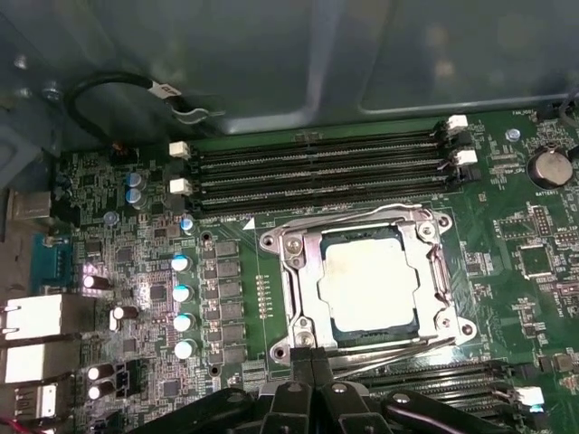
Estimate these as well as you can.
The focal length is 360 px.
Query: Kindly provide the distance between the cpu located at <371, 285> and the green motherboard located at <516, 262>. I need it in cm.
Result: 8.1
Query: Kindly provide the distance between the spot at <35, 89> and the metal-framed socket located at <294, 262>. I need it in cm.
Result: 13.4
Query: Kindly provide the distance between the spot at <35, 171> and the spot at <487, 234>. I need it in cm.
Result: 23.7
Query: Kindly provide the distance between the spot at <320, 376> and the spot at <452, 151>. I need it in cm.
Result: 13.4
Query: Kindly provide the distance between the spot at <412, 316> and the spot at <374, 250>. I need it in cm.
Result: 3.6
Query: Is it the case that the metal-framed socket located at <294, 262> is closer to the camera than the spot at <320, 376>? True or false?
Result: False.
